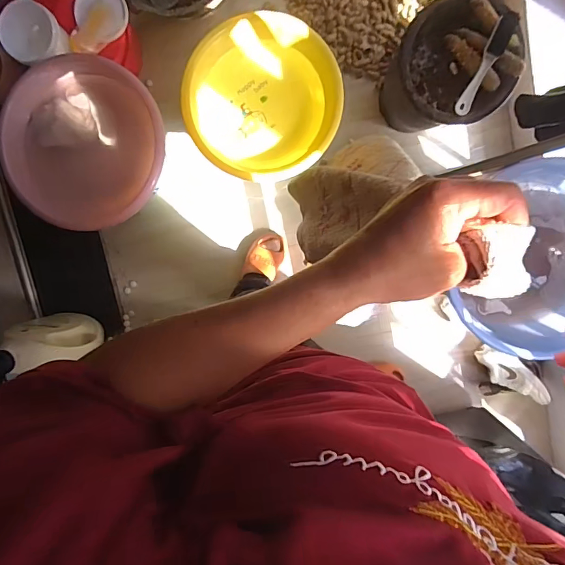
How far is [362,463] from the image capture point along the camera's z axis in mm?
199

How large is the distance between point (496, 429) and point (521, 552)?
1.191m

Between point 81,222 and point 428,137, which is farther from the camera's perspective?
point 428,137

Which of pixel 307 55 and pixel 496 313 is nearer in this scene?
pixel 307 55

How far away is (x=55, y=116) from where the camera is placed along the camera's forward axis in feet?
3.005

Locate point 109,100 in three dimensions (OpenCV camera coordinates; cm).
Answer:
(-39.6, -41.5, 91.4)

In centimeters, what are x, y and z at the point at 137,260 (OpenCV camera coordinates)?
(-46.0, -7.0, 128.0)

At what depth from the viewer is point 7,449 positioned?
16.7 centimetres

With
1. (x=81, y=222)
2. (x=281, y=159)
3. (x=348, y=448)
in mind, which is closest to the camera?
(x=348, y=448)

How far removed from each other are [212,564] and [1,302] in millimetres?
1458

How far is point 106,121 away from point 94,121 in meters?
0.031

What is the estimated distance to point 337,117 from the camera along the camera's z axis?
0.940 meters

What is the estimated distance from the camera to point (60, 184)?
930 millimetres

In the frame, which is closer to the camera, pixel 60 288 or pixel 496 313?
pixel 496 313

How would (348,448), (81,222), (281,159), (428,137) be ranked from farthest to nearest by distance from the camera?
(428,137) > (281,159) > (81,222) > (348,448)

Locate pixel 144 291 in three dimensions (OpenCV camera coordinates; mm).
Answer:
(-441, 29, 1291)

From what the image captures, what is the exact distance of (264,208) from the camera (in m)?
1.275

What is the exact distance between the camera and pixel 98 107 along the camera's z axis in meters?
0.926

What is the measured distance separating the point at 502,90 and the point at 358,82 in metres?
0.428

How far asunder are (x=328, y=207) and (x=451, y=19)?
727 millimetres

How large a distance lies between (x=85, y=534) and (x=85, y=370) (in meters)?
0.126

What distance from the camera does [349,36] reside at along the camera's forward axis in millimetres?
1189

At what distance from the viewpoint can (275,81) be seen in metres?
0.991
